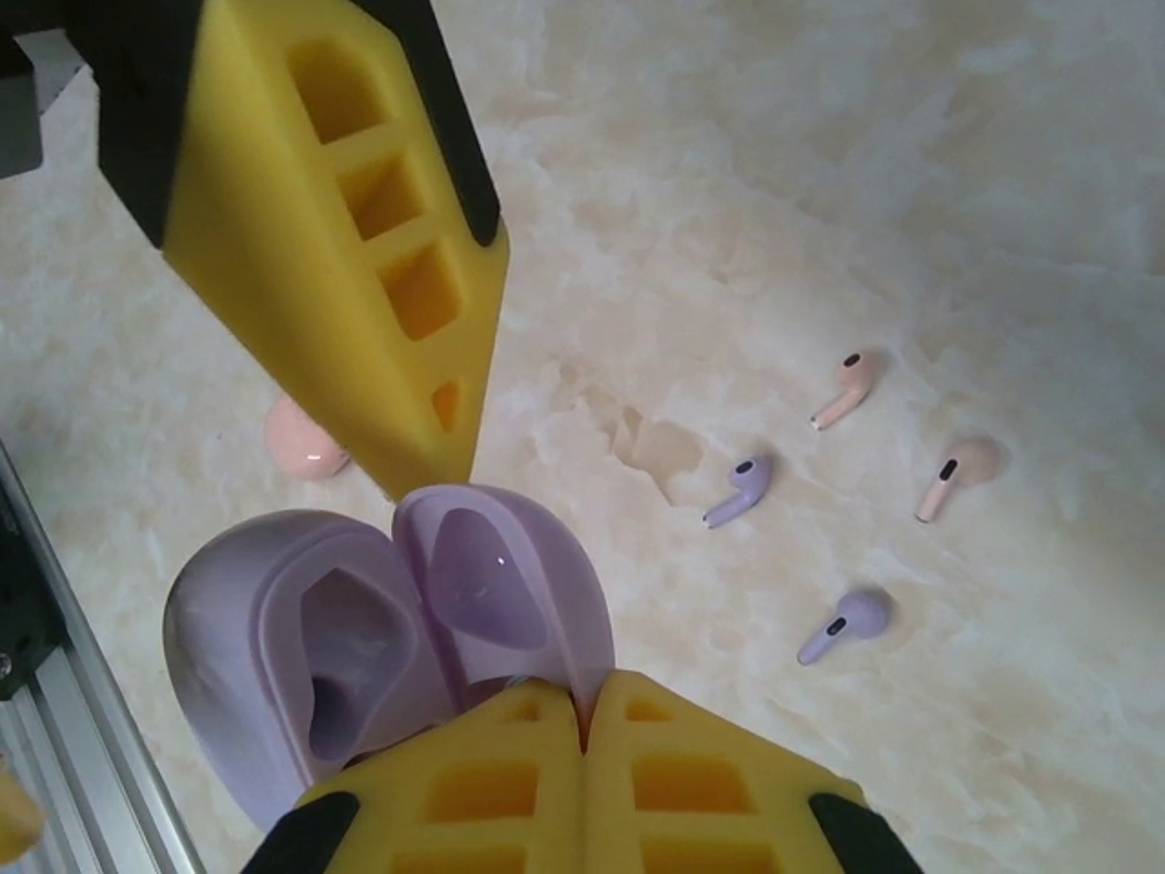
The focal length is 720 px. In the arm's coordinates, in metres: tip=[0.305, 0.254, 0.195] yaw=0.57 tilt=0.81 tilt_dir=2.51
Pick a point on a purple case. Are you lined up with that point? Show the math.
Purple case: at (324, 638)
Spot straight below the gripper: (763, 677)
Gap right in the picture ≈ -0.020 m
Gap up in the picture ≈ 0.009 m
Picture right, in the arm's axes = (cos(yaw), sin(yaw)) = (cos(0.57), sin(0.57)) = (0.842, 0.540)
Picture up, in the arm's axes = (-sin(yaw), cos(yaw)) = (-0.540, 0.842)
Move = gap right × picture right + gap up × picture up = -0.020 × (0.842, 0.540) + 0.009 × (-0.540, 0.842) = (-0.022, -0.003) m
Goal = tip + move = (0.305, 0.254) + (-0.022, -0.003) = (0.283, 0.251) m
Length of the move = √((-0.022)² + (-0.003)²) = 0.022 m
Lined up (within 0.02 m)? 0.022 ≥ 0.02, so no
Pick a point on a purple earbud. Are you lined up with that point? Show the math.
Purple earbud: at (750, 474)
Spot straight below the gripper: (763, 677)
Gap right in the picture ≈ 0.003 m
Gap up in the picture ≈ 0.072 m
Picture right, in the arm's axes = (cos(yaw), sin(yaw)) = (cos(0.57), sin(0.57)) = (0.842, 0.540)
Picture up, in the arm's axes = (-sin(yaw), cos(yaw)) = (-0.540, 0.842)
Move = gap right × picture right + gap up × picture up = 0.003 × (0.842, 0.540) + 0.072 × (-0.540, 0.842) = (-0.036, 0.062) m
Goal = tip + move = (0.305, 0.254) + (-0.036, 0.062) = (0.269, 0.316) m
Length of the move = √((-0.036)² + 0.062²) = 0.072 m
Lined up (within 0.02 m)? 0.072 ≥ 0.02, so no
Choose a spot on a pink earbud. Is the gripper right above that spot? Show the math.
Pink earbud: at (860, 368)
Spot straight below the gripper: (763, 677)
Gap right in the picture ≈ 0.045 m
Gap up in the picture ≈ 0.107 m
Picture right, in the arm's axes = (cos(yaw), sin(yaw)) = (cos(0.57), sin(0.57)) = (0.842, 0.540)
Picture up, in the arm's axes = (-sin(yaw), cos(yaw)) = (-0.540, 0.842)
Move = gap right × picture right + gap up × picture up = 0.045 × (0.842, 0.540) + 0.107 × (-0.540, 0.842) = (-0.020, 0.114) m
Goal = tip + move = (0.305, 0.254) + (-0.020, 0.114) = (0.285, 0.368) m
Length of the move = √((-0.020)² + 0.114²) = 0.116 m
Lined up (within 0.02 m)? 0.116 ≥ 0.02, so no
